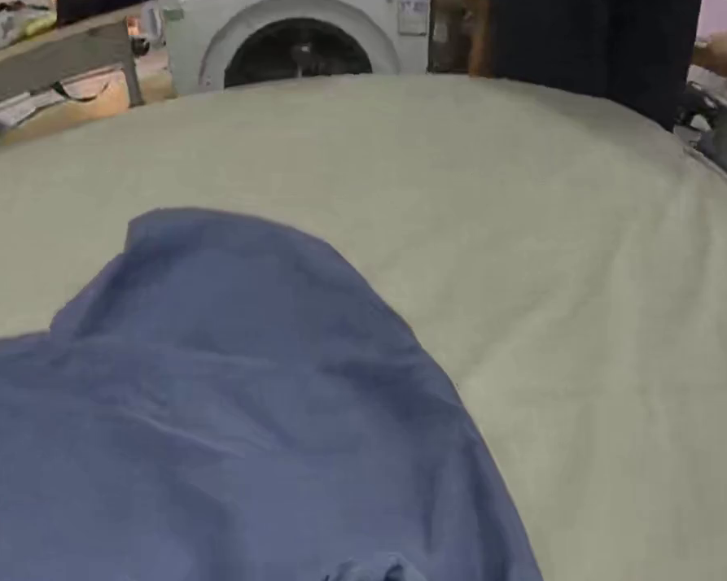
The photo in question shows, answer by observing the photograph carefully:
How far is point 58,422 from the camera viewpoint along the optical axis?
0.571 feet

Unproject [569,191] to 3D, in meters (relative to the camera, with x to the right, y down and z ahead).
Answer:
(0.181, -0.094, 0.388)

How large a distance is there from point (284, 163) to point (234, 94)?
1.116 ft

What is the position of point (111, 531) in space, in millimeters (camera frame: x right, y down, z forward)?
(-92, 84, 135)

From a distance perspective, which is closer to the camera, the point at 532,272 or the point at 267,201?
the point at 532,272

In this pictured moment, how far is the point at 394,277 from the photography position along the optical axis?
0.274 m

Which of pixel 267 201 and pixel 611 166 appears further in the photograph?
pixel 611 166

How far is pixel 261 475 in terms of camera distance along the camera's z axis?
158 mm

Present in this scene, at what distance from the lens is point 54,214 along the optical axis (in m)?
0.371

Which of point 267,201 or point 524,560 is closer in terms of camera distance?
point 524,560

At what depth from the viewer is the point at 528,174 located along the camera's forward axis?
41.1 cm

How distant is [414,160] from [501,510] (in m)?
0.337

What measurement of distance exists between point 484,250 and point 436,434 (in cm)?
16.0

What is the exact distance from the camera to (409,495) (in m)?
0.157

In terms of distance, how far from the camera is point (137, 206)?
0.363 m

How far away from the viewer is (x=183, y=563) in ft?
0.419

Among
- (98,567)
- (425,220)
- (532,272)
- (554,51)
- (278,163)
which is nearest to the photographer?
(98,567)

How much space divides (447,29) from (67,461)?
1.134 meters

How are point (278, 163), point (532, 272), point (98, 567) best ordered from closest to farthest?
point (98, 567) → point (532, 272) → point (278, 163)

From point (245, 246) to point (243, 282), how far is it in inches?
0.86

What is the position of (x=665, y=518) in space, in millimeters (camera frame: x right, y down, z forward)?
(134, 88, 156)

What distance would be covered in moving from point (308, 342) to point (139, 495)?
3.90 inches

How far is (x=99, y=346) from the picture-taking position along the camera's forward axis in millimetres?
202
